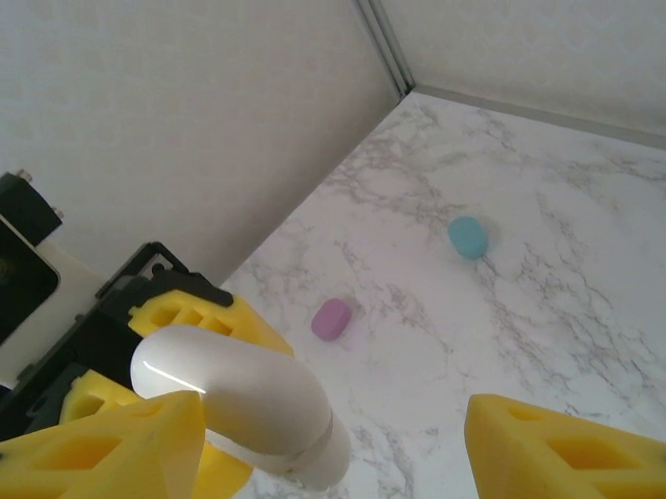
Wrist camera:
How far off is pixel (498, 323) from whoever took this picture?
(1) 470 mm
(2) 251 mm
(1) 470 mm

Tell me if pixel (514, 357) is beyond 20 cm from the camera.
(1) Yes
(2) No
(1) Yes

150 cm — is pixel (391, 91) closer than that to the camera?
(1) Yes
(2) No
(1) Yes

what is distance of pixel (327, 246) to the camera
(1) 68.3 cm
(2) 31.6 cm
(1) 68.3 cm

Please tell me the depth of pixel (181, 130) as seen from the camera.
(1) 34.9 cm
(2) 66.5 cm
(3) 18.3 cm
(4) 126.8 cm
(2) 66.5 cm

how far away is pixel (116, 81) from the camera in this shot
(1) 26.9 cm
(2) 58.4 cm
(2) 58.4 cm

